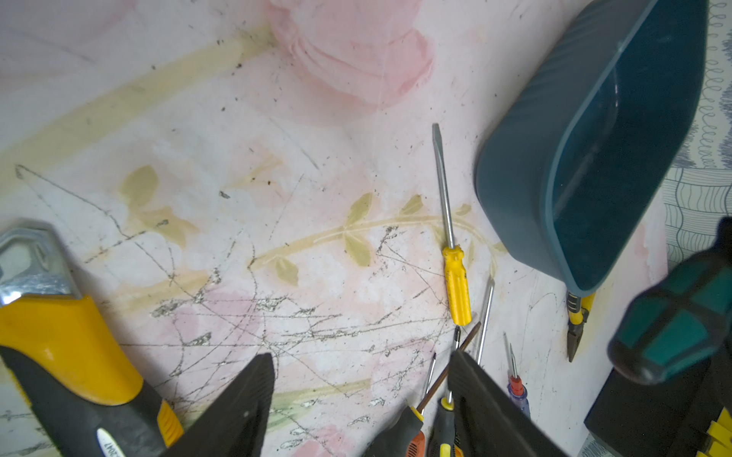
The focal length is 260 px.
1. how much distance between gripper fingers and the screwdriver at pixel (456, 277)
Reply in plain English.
Measured from the fingertips, the screwdriver at pixel (456, 277) is 0.141 metres away.
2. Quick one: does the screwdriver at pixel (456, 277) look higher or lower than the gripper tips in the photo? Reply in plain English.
The screwdriver at pixel (456, 277) is higher in the photo.
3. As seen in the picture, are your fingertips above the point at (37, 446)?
Yes.
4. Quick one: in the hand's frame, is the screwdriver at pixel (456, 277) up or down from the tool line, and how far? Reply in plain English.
The up/down offset of the screwdriver at pixel (456, 277) from the tool axis, in the tool frame, is 0.045 metres down.
